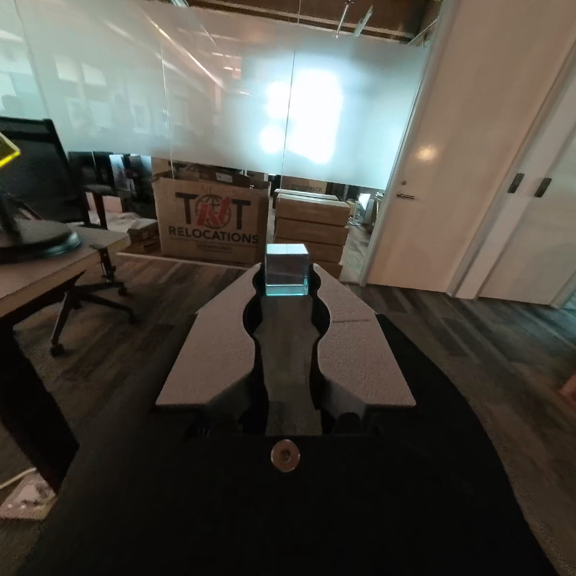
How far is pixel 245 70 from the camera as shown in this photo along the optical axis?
1.74m

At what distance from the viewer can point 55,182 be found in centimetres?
140.8

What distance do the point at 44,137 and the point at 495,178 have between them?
3212mm

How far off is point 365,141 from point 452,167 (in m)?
0.77

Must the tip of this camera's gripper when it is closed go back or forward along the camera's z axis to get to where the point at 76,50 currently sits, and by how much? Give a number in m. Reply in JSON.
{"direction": "forward", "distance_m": 1.544}

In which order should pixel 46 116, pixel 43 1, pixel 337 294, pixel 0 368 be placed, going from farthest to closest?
pixel 46 116
pixel 43 1
pixel 0 368
pixel 337 294

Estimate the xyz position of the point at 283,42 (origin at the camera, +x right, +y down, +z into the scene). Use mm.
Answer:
(-34, -1687, 1658)

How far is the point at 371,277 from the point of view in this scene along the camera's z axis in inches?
99.52

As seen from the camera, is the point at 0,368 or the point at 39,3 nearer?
the point at 0,368

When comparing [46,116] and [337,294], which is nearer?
[337,294]

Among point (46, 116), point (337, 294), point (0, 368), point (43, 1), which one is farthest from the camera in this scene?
point (46, 116)

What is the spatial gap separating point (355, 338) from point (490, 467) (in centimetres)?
4.3

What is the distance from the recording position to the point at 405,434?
0.06 metres

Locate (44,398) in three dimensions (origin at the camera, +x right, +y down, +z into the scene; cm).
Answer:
(-60.5, 27.5, 60.2)

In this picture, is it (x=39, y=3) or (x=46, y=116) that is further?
(x=46, y=116)

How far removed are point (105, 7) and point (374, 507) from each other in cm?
273.2

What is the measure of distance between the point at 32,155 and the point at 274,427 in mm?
1938

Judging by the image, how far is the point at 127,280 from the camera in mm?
2051

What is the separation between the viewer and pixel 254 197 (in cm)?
228.3

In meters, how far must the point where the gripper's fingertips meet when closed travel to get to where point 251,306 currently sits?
0.06

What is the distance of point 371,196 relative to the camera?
14.473 ft

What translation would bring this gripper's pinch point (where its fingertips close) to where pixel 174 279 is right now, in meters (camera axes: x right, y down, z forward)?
(-1.016, -0.060, 2.009)

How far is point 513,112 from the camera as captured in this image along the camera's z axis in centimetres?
183.3

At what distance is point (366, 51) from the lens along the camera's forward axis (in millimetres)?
1683

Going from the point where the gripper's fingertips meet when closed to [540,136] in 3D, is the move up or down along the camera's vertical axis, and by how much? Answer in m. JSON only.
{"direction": "up", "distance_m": 1.142}

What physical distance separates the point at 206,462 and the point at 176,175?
312.9 centimetres

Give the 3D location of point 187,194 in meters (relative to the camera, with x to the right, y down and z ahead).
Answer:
(-0.930, -0.867, 2.234)
